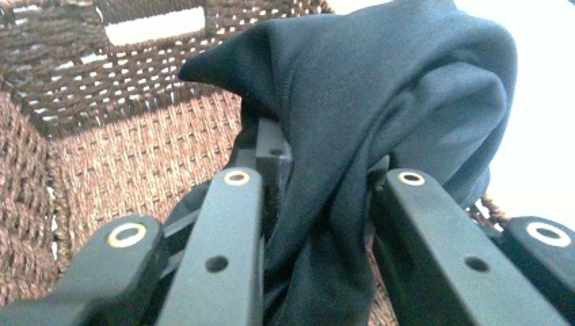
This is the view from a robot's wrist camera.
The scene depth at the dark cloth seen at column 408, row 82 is 8 cm.
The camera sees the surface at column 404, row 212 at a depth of 7 cm.
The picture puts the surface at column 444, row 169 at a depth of 10 cm.
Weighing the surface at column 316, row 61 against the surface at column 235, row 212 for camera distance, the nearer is the surface at column 235, row 212.
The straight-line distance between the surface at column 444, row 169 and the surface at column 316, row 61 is 5 cm.
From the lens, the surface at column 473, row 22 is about 9 cm away.
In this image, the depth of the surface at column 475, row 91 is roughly 9 cm.
